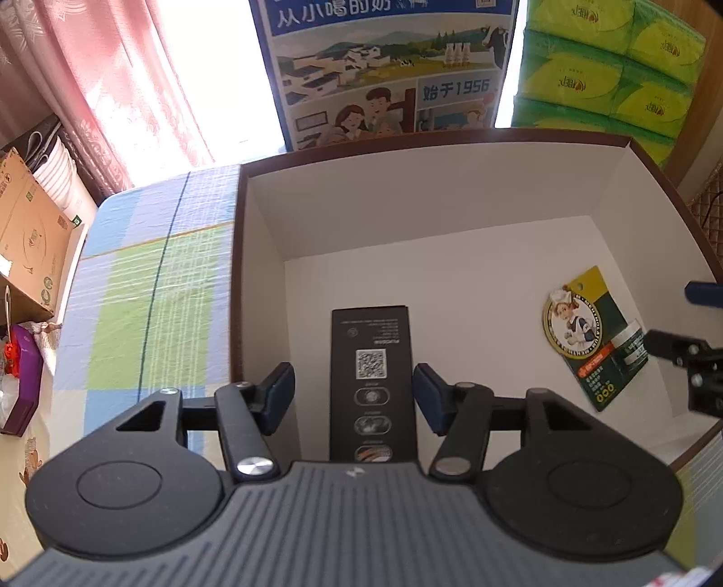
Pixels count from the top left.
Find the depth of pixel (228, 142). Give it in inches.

Around 46in

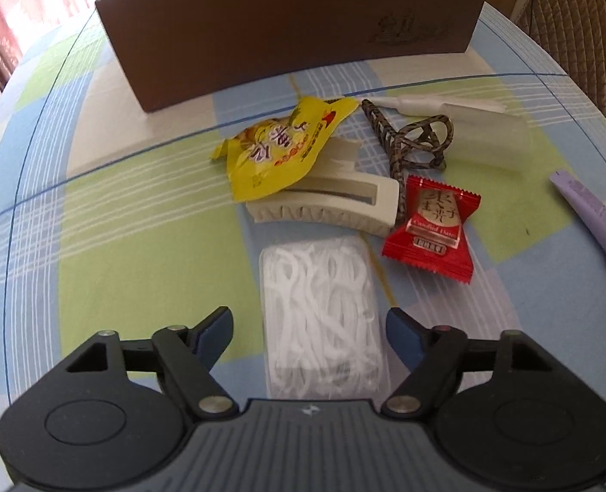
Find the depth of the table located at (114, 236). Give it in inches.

Around 8in

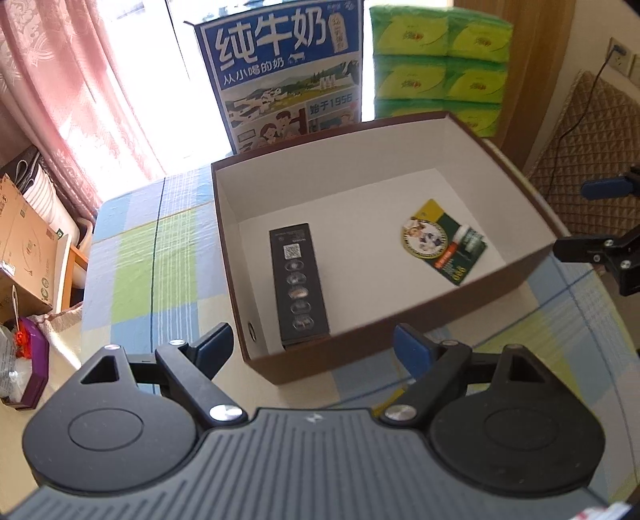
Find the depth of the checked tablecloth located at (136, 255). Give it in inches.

Around 16in

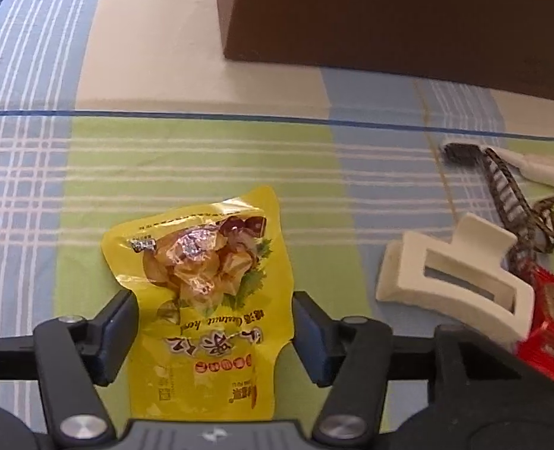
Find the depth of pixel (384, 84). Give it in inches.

Around 11in

